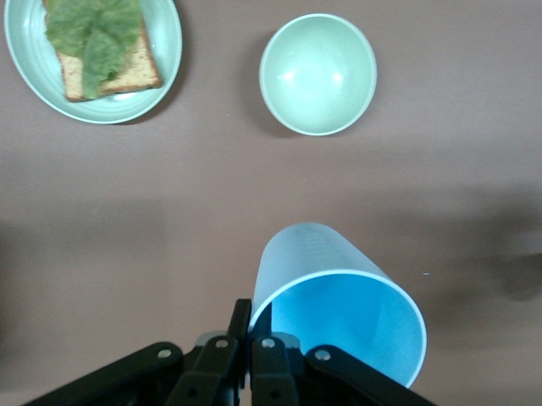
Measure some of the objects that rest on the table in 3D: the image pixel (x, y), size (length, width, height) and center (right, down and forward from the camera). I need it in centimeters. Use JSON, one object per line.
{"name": "mint green bowl", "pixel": [318, 73], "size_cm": [13.5, 13.3, 5.1], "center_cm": [5.5, -15.5, 41.1]}

